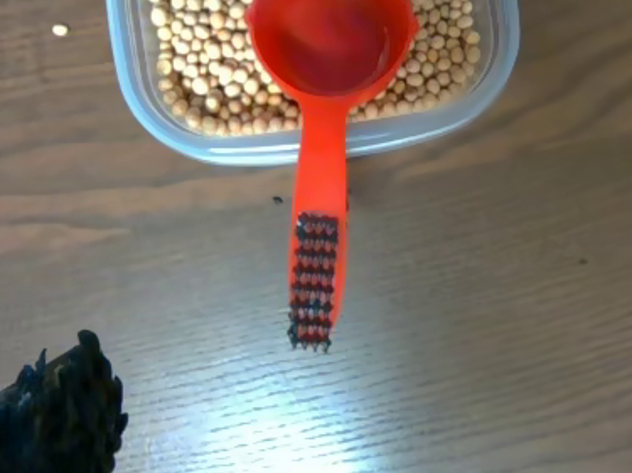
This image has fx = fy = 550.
wrist-cam fingertip alignment to the red scoop at (331, 26) = 1.6 centimeters left, then 3.3 centimeters up
claw tip to the loose bean at (59, 32) distance = 26.7 centimeters
depth reading for the red scoop at (331, 26) = 22.4 centimeters
